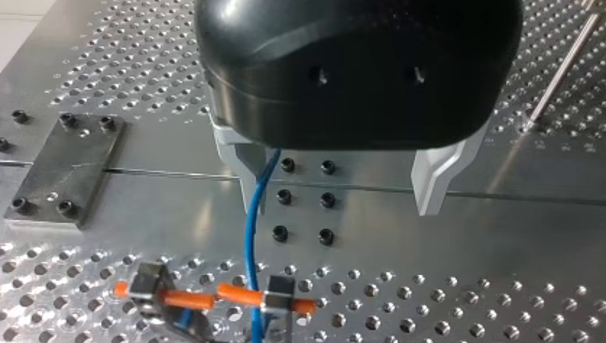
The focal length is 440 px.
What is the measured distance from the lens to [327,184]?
1.040 ft

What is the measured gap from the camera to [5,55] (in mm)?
1481

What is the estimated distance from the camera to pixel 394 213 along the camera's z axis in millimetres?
302

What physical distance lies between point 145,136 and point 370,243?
0.623 ft

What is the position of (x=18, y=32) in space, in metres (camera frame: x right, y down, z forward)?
(-0.997, -0.486, 1.564)

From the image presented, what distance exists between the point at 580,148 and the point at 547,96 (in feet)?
0.168

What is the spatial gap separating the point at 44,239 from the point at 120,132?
0.321 ft

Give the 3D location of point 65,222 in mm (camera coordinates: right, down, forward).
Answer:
(-152, 33, 285)

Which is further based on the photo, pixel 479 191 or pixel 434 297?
pixel 479 191

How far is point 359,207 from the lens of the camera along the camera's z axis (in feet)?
1.000

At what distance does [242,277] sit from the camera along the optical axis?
0.882 feet

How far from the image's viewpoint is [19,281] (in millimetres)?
264

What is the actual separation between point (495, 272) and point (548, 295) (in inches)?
1.29

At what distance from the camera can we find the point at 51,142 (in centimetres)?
32.9

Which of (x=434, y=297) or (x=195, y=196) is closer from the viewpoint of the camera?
(x=434, y=297)

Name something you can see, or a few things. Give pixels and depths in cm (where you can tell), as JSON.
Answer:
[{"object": "cable", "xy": [253, 214]}, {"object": "bolted metal plate", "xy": [61, 171], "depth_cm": 31.2}, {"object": "orange-sleeved clip", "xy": [193, 300], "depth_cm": 9.1}]

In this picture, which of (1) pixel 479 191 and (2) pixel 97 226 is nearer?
(2) pixel 97 226

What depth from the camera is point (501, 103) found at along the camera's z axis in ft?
1.247
